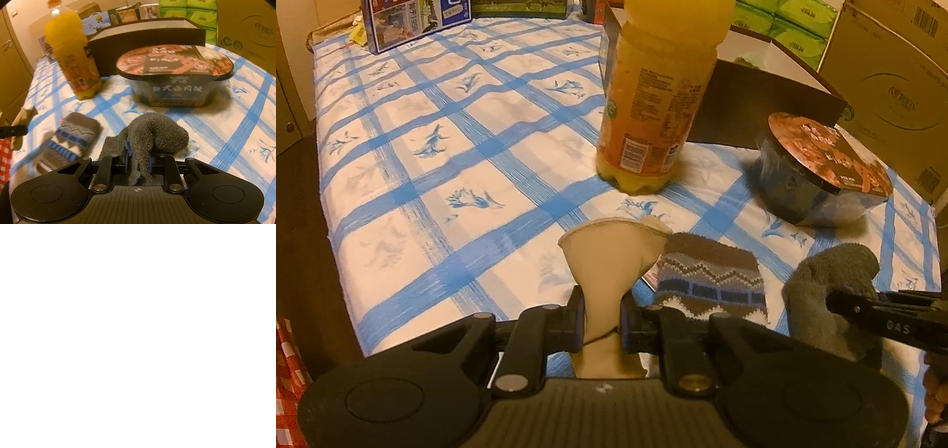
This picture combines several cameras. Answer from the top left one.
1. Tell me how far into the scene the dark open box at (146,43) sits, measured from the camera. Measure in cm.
Around 27.0 centimeters.
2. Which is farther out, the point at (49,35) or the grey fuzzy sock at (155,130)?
The point at (49,35).
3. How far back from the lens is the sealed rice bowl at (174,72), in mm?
Around 164 millimeters.
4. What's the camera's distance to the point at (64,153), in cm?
I'd estimate 18.9 centimeters.
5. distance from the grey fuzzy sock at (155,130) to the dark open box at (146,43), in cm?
Close to 24.2 centimeters.
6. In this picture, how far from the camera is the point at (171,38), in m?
Its depth is about 0.251 meters.
